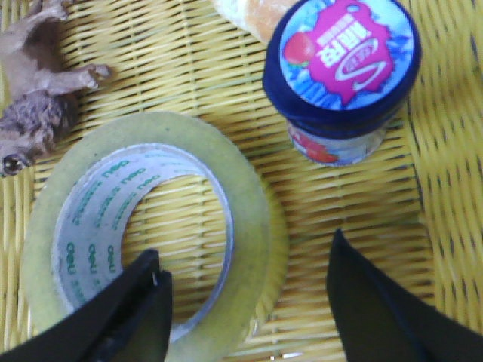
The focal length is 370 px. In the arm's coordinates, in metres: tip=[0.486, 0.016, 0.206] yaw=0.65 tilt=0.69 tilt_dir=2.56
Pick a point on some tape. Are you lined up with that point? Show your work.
Tape: at (152, 234)
Spot straight below the gripper: (265, 274)
Gap right in the picture ≈ -0.074 m
Gap up in the picture ≈ 0.023 m
Picture right, in the arm's axes = (cos(yaw), sin(yaw)) = (cos(0.65), sin(0.65)) = (0.796, 0.605)
Picture up, in the arm's axes = (-sin(yaw), cos(yaw)) = (-0.605, 0.796)
Move = gap right × picture right + gap up × picture up = -0.074 × (0.796, 0.605) + 0.023 × (-0.605, 0.796) = (-0.073, -0.026) m
Goal = tip + move = (0.486, 0.016) + (-0.073, -0.026) = (0.413, -0.010) m
Distance to move = √((-0.073)² + (-0.026)²) = 0.077 m
Lined up (within 0.02 m)? 0.077 ≥ 0.02, so no
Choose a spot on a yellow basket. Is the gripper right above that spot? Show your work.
Yellow basket: at (445, 189)
Spot straight below the gripper: (265, 274)
Gap right in the picture ≈ 0.073 m
Gap up in the picture ≈ 0.035 m
Picture right, in the arm's axes = (cos(yaw), sin(yaw)) = (cos(0.65), sin(0.65)) = (0.796, 0.605)
Picture up, in the arm's axes = (-sin(yaw), cos(yaw)) = (-0.605, 0.796)
Move = gap right × picture right + gap up × picture up = 0.073 × (0.796, 0.605) + 0.035 × (-0.605, 0.796) = (0.037, 0.072) m
Goal = tip + move = (0.486, 0.016) + (0.037, 0.072) = (0.523, 0.088) m
Distance to move = √(0.037² + 0.072²) = 0.081 m
Lined up (within 0.02 m)? 0.081 ≥ 0.02, so no
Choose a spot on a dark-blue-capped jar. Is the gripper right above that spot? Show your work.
Dark-blue-capped jar: at (343, 68)
Spot straight below the gripper: (265, 274)
Gap right in the picture ≈ 0.034 m
Gap up in the picture ≈ 0.062 m
Picture right, in the arm's axes = (cos(yaw), sin(yaw)) = (cos(0.65), sin(0.65)) = (0.796, 0.605)
Picture up, in the arm's axes = (-sin(yaw), cos(yaw)) = (-0.605, 0.796)
Move = gap right × picture right + gap up × picture up = 0.034 × (0.796, 0.605) + 0.062 × (-0.605, 0.796) = (-0.010, 0.070) m
Goal = tip + move = (0.486, 0.016) + (-0.010, 0.070) = (0.476, 0.086) m
Distance to move = √((-0.010)² + 0.070²) = 0.071 m
Lined up (within 0.02 m)? 0.071 ≥ 0.02, so no
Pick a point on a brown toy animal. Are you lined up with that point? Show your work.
Brown toy animal: at (38, 99)
Spot straight below the gripper: (265, 274)
Gap right in the picture ≈ -0.126 m
Gap up in the picture ≈ 0.096 m
Picture right, in the arm's axes = (cos(yaw), sin(yaw)) = (cos(0.65), sin(0.65)) = (0.796, 0.605)
Picture up, in the arm's axes = (-sin(yaw), cos(yaw)) = (-0.605, 0.796)
Move = gap right × picture right + gap up × picture up = -0.126 × (0.796, 0.605) + 0.096 × (-0.605, 0.796) = (-0.158, 0.000) m
Goal = tip + move = (0.486, 0.016) + (-0.158, 0.000) = (0.328, 0.016) m
Distance to move = √((-0.158)² + 0.000²) = 0.158 m
Lined up (within 0.02 m)? 0.158 ≥ 0.02, so no
